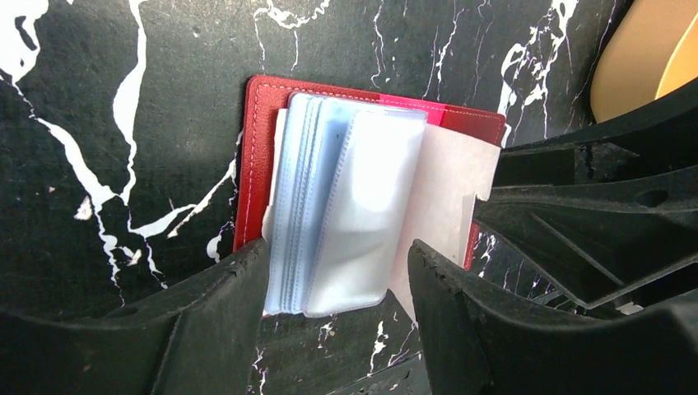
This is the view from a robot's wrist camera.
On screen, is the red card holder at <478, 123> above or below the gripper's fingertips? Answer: above
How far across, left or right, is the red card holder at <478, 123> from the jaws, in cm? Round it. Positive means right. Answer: +8
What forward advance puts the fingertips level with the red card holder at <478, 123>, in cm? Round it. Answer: 7
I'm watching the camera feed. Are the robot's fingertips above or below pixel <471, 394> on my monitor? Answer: above
